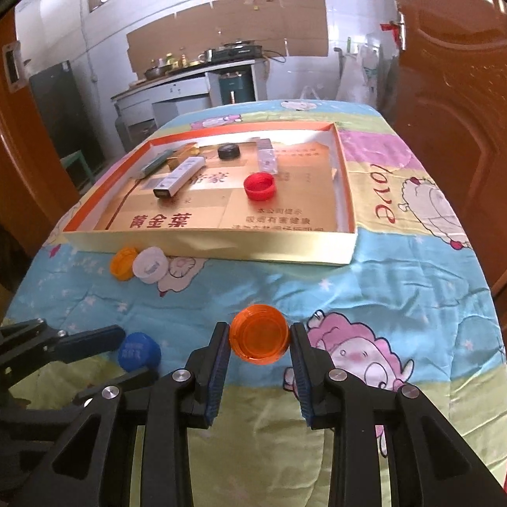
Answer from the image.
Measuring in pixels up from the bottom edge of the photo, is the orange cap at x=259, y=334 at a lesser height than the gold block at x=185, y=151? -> yes
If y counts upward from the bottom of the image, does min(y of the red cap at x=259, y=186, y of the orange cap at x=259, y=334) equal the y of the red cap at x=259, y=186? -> no
